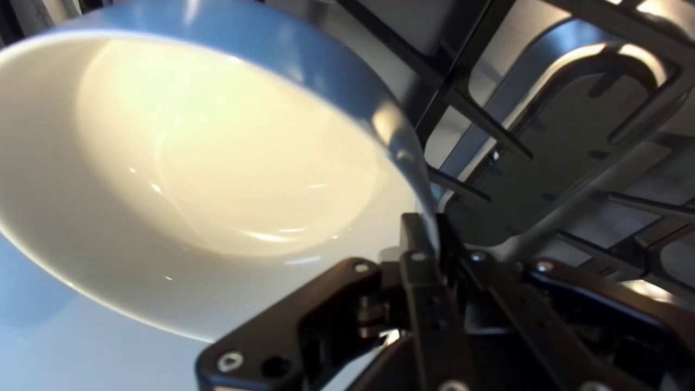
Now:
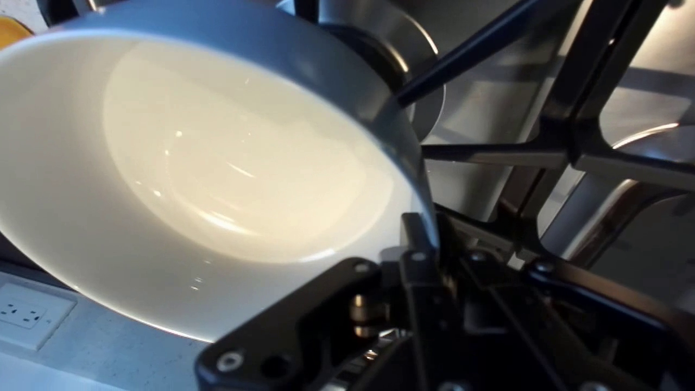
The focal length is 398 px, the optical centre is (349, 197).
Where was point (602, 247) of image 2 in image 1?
[522, 129]
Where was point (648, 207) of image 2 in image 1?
[571, 85]
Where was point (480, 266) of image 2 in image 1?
on the gripper
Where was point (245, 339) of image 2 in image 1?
on the gripper
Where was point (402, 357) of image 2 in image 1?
on the gripper
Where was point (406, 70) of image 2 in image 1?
out of view
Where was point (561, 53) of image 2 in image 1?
out of view
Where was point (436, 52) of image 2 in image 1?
out of view
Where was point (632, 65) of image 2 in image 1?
out of view
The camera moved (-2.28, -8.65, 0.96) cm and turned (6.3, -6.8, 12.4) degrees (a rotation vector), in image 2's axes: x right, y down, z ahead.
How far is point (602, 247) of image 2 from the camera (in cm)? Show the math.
Same point in image 1: (522, 129)
Lens distortion: small
Corrected for the turn = (522, 129) rotated by (-6.3, 6.8, -12.4) degrees = (562, 128)
Parallax in y = 128 - 247 = -119 px
Pixels from centre = 128 - 197 = -69 px
Depth = (focal length · move down - pixels from centre · move ahead) / parallax = (398 · (-8.65) - (-69) · 0.96) / (-119) = (-3442.7 - (-66.24)) / (-119) = -3376.46 / (-119) = 28.4 cm
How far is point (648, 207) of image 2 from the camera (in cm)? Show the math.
Same point in image 1: (571, 85)
Lens distortion: small
Corrected for the turn = (571, 85) rotated by (-6.3, 6.8, -12.4) degrees = (602, 73)
Parallax in y = 73 - 207 = -134 px
Pixels from centre = 73 - 197 = -124 px
Depth = (focal length · move down - pixels from centre · move ahead) / parallax = (398 · (-8.65) - (-124) · 0.96) / (-134) = (-3442.7 - (-119.04)) / (-134) = -3323.66 / (-134) = 24.8 cm
